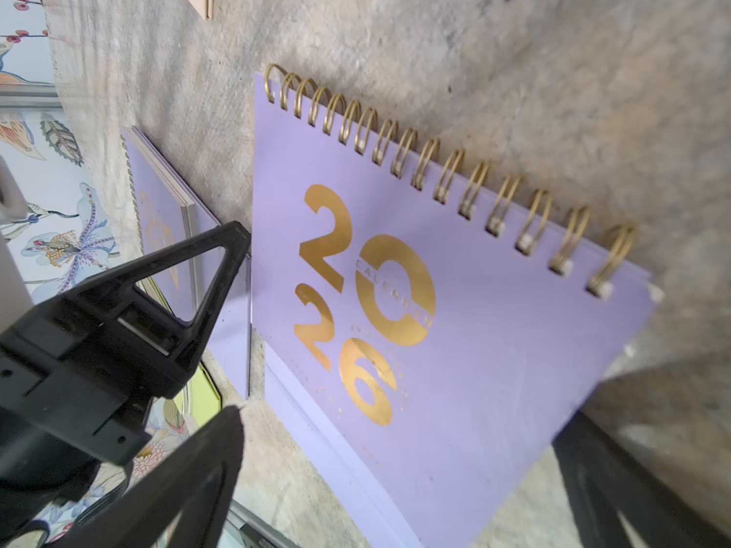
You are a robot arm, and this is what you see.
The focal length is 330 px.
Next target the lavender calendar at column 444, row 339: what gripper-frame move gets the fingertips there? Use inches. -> Right by 0.5 inches, up by 0.7 inches, forward by 0.6 inches
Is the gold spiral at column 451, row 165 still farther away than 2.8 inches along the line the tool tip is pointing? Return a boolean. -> False
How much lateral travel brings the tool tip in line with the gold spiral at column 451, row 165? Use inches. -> Right by 0.5 inches
